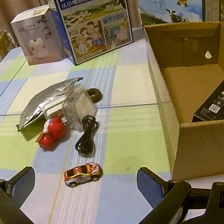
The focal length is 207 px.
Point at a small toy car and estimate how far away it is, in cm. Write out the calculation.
Pixel: (83, 173)
Opposite edges: (64, 180), (102, 169)
Span in the image = sqrt((102 - 64)**2 + (180 - 169)**2) = 40 px
True span ~ 6.8 cm
Distance = focal length * true span / span in the image = 207 * 6.8 / 40 = 35.2 cm
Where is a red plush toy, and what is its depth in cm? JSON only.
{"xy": [51, 133], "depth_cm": 41.4}
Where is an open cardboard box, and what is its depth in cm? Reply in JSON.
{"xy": [223, 142], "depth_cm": 22.9}
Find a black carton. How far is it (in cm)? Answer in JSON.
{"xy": [218, 101], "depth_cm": 29.2}
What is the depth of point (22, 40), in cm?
65.3
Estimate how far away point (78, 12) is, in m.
0.536
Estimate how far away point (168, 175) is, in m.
0.320
